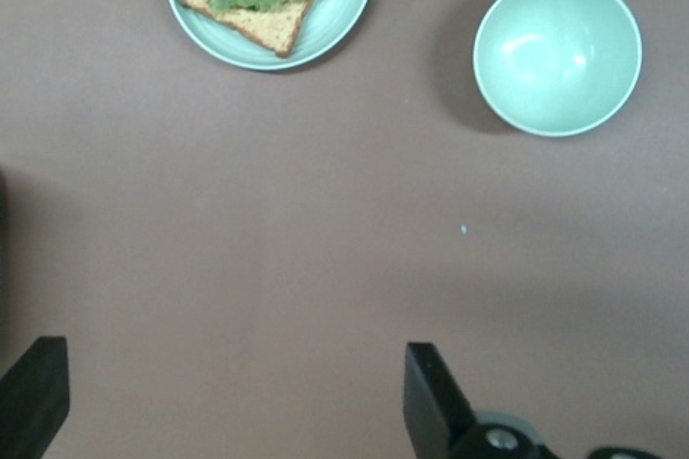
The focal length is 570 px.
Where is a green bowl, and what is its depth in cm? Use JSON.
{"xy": [558, 46], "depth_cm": 51.2}
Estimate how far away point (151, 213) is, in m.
0.58
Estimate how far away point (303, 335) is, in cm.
56.3
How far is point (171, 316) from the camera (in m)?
0.58
